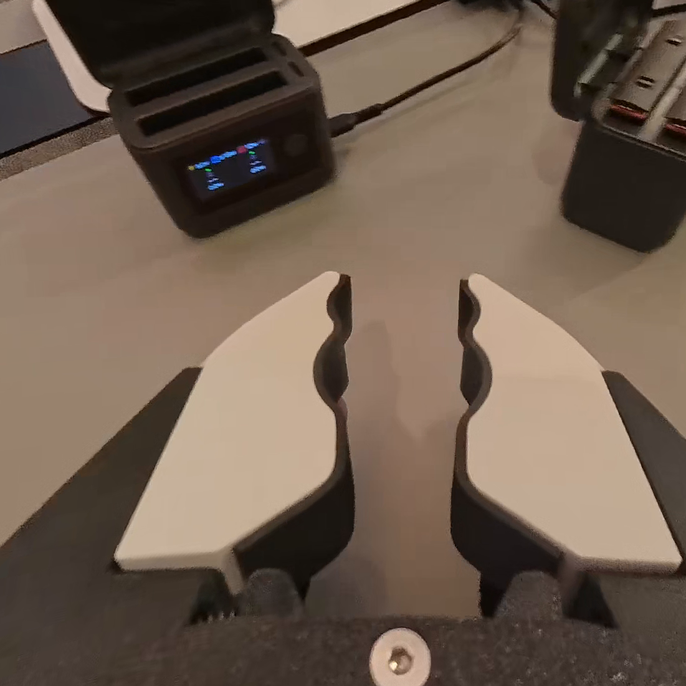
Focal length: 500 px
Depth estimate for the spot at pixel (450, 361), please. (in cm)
~17.9 cm
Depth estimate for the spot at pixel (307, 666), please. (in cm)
~5.1 cm
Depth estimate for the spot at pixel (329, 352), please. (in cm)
~9.9 cm
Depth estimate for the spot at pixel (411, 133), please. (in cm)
~24.0 cm
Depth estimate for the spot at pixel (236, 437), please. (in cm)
~8.2 cm
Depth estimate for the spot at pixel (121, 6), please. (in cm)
~18.7 cm
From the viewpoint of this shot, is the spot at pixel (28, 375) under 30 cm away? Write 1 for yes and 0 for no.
1
